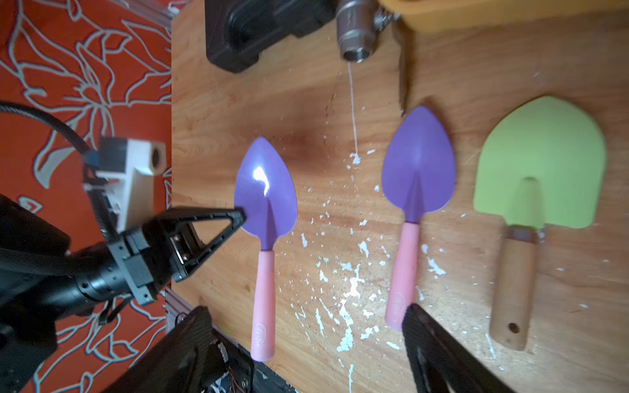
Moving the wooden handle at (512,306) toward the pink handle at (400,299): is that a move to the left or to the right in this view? left
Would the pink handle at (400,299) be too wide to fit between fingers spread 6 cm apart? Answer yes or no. no
